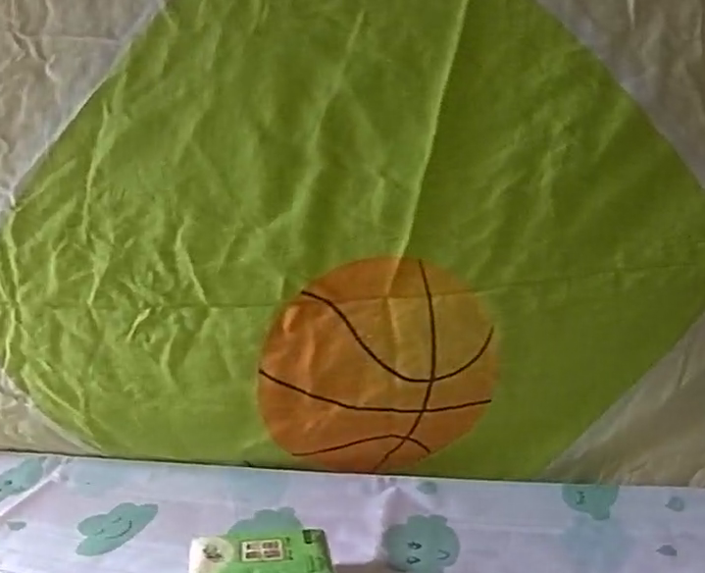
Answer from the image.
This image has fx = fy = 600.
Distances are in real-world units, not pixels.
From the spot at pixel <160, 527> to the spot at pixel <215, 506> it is 41 millimetres.
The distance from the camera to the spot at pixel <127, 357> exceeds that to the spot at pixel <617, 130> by 56 millimetres.
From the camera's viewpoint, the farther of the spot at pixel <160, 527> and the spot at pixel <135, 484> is the spot at pixel <135, 484>.
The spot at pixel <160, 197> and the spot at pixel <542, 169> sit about 222 millimetres from each other.
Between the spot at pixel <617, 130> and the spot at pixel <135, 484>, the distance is 389 millimetres.
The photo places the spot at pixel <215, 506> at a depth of 361 millimetres.
